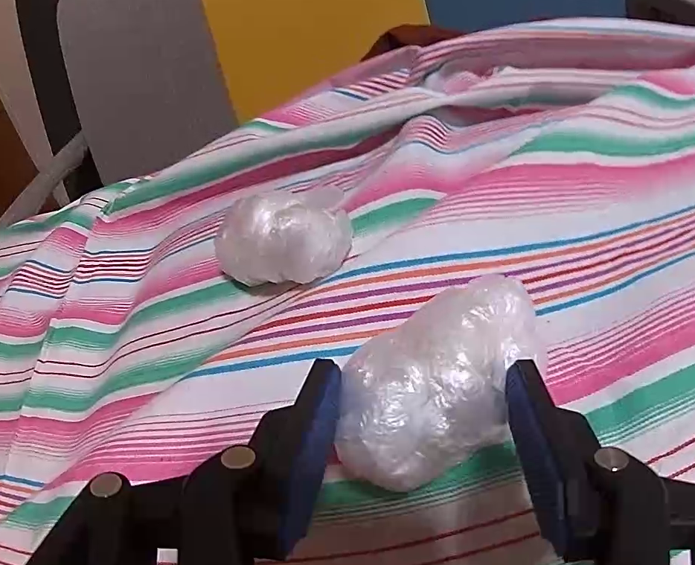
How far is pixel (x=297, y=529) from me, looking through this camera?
~79 millimeters
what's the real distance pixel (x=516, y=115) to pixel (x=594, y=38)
~126 millimeters
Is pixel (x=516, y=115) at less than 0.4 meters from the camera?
yes
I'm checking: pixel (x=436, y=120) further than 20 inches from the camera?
no
